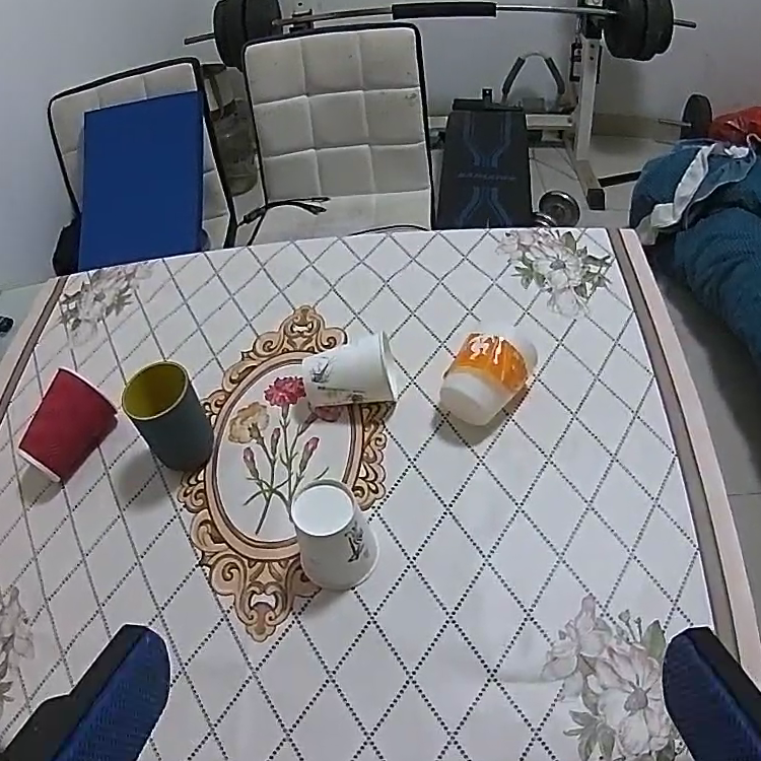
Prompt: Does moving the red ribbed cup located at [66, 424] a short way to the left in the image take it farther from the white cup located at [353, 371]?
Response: yes

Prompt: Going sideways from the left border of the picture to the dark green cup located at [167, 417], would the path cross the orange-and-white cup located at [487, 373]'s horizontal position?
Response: no

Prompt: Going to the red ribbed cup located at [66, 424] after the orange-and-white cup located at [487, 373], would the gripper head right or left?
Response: left

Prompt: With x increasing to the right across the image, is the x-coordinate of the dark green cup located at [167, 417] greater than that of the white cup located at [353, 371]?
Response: no

